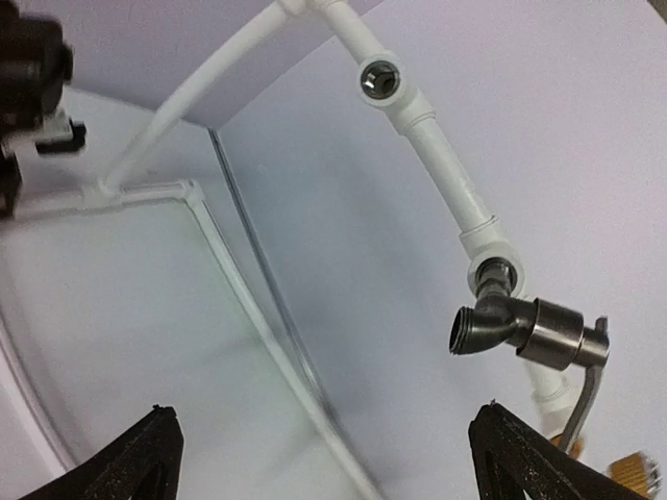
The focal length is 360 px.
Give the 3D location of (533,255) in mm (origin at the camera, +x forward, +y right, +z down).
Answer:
(498, 324, 8)

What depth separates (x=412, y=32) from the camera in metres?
0.571

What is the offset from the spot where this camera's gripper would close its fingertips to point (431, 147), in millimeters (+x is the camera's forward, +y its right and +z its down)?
(145, 73, -124)

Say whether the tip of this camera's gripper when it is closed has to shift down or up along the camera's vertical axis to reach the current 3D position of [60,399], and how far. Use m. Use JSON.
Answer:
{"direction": "down", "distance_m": 0.098}

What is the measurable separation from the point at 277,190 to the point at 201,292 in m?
0.284

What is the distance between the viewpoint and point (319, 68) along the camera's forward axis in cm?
66.2

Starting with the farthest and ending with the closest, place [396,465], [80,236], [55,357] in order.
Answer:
[396,465] → [80,236] → [55,357]

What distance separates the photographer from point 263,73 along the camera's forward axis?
2.228 ft

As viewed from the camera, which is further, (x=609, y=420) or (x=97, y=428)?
(x=609, y=420)

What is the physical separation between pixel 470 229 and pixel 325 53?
0.575 meters

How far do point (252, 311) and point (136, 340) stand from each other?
216 millimetres

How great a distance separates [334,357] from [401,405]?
15.7cm

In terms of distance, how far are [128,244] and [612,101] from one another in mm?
770

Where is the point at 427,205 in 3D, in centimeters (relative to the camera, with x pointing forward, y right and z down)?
(57.6, 16.9, -7.4)

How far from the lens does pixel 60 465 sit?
9.14 inches

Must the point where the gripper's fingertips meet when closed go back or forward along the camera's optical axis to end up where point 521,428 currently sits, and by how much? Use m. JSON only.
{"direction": "back", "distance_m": 0.018}

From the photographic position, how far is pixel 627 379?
16.34 inches

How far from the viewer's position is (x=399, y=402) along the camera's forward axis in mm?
604

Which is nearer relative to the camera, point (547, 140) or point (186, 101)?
point (186, 101)

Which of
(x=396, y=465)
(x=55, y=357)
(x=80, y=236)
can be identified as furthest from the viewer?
(x=396, y=465)

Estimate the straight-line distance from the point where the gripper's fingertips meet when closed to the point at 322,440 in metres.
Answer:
0.543

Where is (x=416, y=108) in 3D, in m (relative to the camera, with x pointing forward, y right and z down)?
(0.234, 0.064, -0.100)

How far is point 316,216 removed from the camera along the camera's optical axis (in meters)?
0.673

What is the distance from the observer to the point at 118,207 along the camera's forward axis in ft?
1.466

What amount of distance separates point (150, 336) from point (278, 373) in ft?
0.765

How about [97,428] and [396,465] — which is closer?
[97,428]

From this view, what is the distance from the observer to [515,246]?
51.2cm
